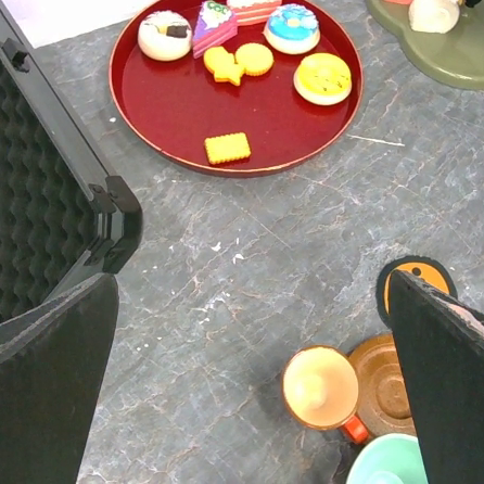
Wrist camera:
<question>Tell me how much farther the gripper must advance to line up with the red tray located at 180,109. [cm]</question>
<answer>~37.6 cm</answer>
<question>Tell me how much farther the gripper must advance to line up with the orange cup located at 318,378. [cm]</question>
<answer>~6.4 cm</answer>
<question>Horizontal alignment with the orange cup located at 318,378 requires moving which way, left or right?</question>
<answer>right</answer>
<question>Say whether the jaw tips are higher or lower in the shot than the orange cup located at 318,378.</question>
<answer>higher</answer>
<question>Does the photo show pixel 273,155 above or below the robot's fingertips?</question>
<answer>above</answer>
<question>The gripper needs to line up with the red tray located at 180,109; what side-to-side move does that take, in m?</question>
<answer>0.085 m left</answer>
